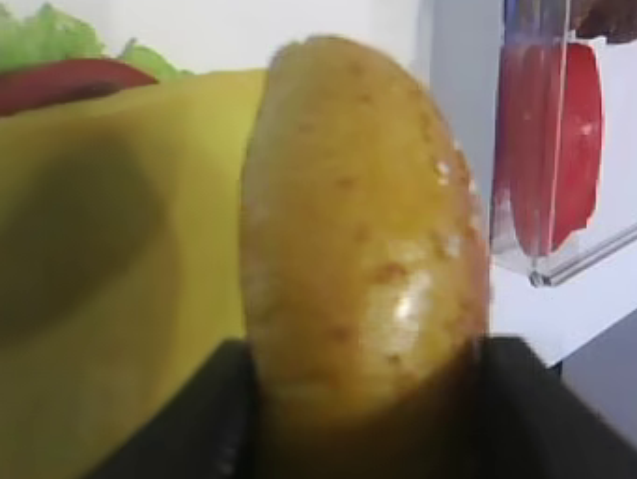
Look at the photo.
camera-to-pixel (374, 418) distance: 3.9 inches
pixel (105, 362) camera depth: 6.3 inches
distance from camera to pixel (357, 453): 3.9 inches
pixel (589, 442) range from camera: 3.5 inches
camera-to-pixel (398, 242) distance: 4.0 inches
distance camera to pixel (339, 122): 4.3 inches
